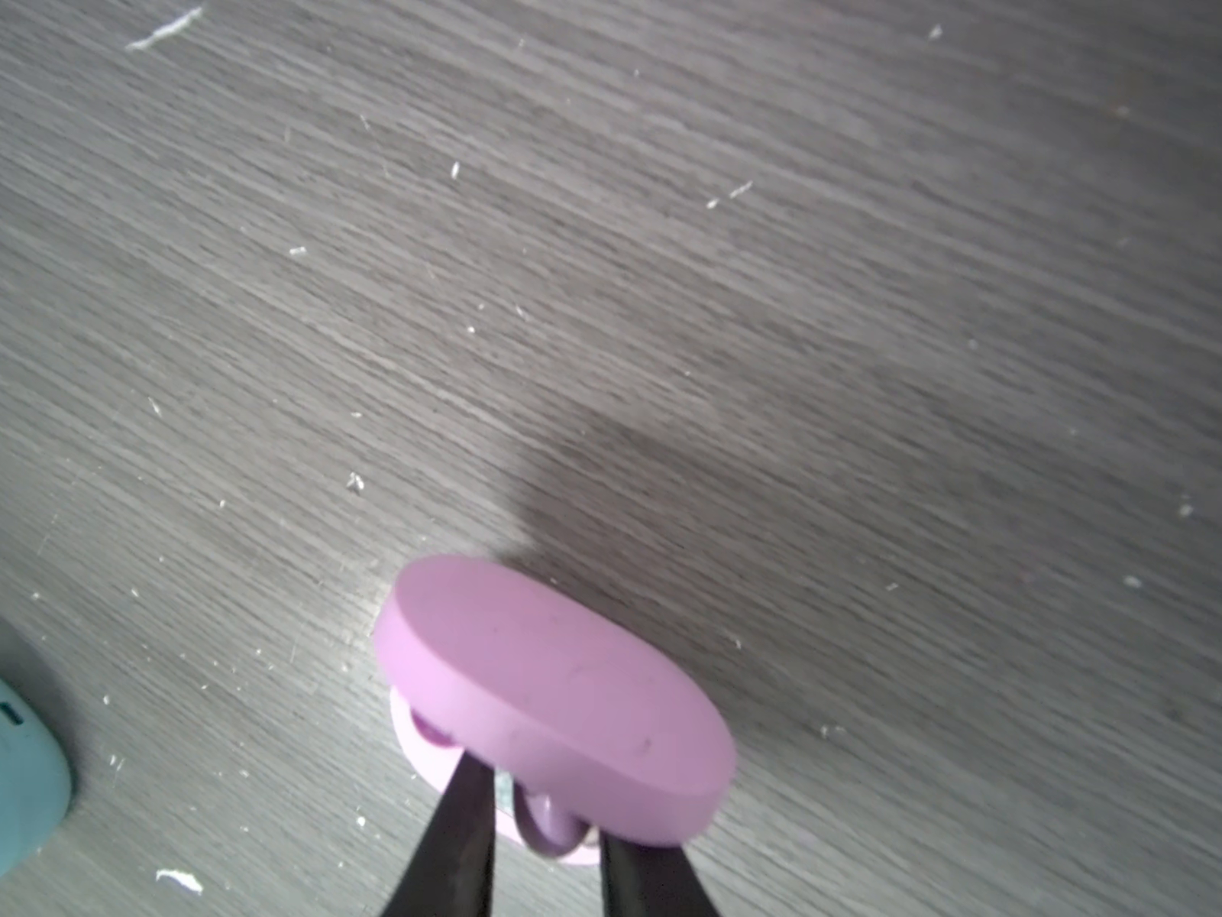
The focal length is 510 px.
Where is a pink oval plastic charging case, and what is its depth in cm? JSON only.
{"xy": [518, 679], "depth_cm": 7.3}
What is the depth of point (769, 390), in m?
0.10
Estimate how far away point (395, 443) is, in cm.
12.3
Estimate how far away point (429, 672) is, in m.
0.07
